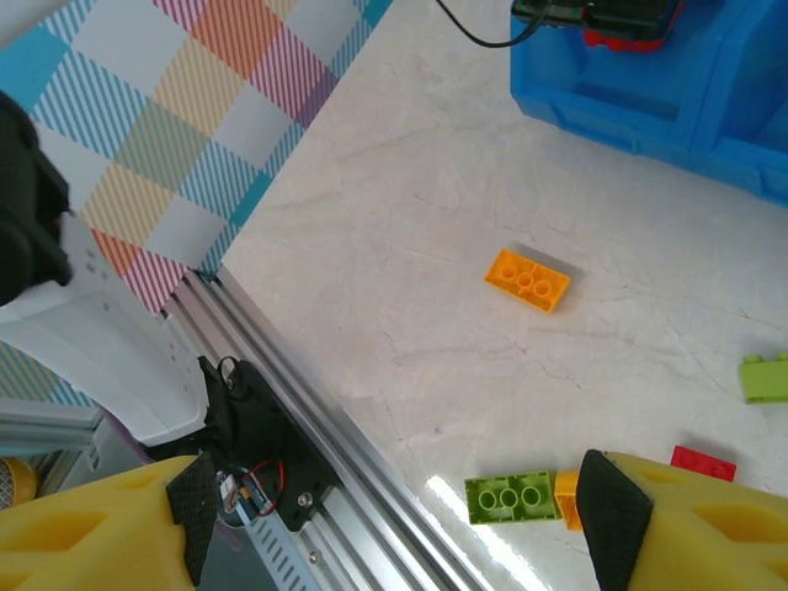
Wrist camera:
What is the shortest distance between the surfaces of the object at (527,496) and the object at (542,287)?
approximately 11.6 centimeters
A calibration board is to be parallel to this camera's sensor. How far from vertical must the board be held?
approximately 51°
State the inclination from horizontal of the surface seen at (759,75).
approximately 88°
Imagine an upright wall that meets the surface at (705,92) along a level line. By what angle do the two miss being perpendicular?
approximately 60°
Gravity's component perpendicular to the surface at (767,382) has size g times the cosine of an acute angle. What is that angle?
approximately 3°
